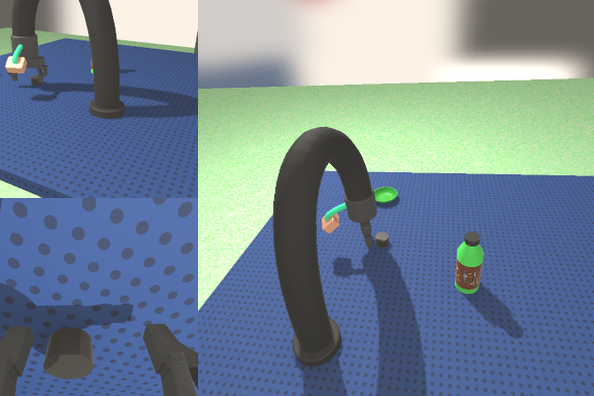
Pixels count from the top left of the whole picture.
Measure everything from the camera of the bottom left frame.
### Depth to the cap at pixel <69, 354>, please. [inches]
Looks like 4.1 in.

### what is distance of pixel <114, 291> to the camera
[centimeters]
About 10.4 cm.

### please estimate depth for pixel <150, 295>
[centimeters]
About 10.8 cm.

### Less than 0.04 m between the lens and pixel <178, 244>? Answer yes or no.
No.

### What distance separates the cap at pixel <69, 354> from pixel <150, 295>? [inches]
Approximately 2.7 in.

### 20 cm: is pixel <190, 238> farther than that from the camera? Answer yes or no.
No.

